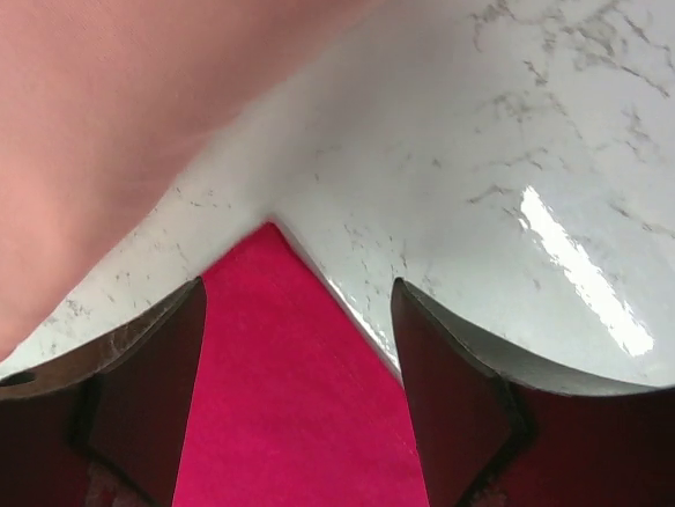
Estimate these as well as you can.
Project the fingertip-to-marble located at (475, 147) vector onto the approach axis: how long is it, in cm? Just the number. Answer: 3.5
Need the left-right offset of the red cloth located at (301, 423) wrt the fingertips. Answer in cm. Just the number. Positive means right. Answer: +0.1
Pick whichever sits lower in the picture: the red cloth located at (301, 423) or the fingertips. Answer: the red cloth located at (301, 423)
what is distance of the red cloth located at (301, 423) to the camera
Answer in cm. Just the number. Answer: 19.8
